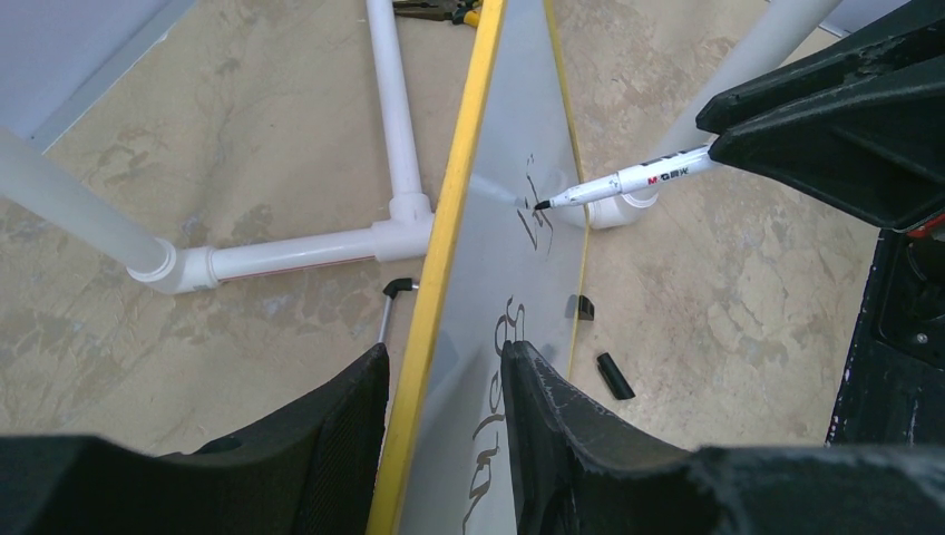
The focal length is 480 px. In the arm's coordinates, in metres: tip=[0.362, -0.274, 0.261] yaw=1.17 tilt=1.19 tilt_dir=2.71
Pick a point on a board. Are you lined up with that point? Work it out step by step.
Board: at (500, 281)
Going straight down, the gripper lands at: (454, 350)
Error right in the picture ≈ 0.017 m
Error up in the picture ≈ 0.027 m
Picture right, in the arm's axes = (cos(yaw), sin(yaw)) = (cos(1.17), sin(1.17)) = (0.390, 0.921)
Picture up, in the arm's axes = (-sin(yaw), cos(yaw)) = (-0.921, 0.390)
Move = error right × picture right + error up × picture up = 0.017 × (0.390, 0.921) + 0.027 × (-0.921, 0.390) = (-0.018, 0.026) m
New position = tip + move = (0.362, -0.274) + (-0.018, 0.026) = (0.344, -0.248) m
Distance to move = √((-0.018)² + 0.026²) = 0.032 m
Lined up (within 0.02 m)? 0.032 ≥ 0.02, so no
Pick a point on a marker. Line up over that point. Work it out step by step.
Marker: at (687, 162)
Going straight down, the gripper lands at: (454, 350)
Error right in the picture ≈ 0.085 m
Error up in the picture ≈ 0.071 m
Picture right, in the arm's axes = (cos(yaw), sin(yaw)) = (cos(1.17), sin(1.17)) = (0.390, 0.921)
Picture up, in the arm's axes = (-sin(yaw), cos(yaw)) = (-0.921, 0.390)
Move = error right × picture right + error up × picture up = 0.085 × (0.390, 0.921) + 0.071 × (-0.921, 0.390) = (-0.032, 0.106) m
New position = tip + move = (0.362, -0.274) + (-0.032, 0.106) = (0.330, -0.168) m
Distance to move = √((-0.032)² + 0.106²) = 0.111 m
Lined up before moving (within 0.02 m)? 0.111 ≥ 0.02, so no
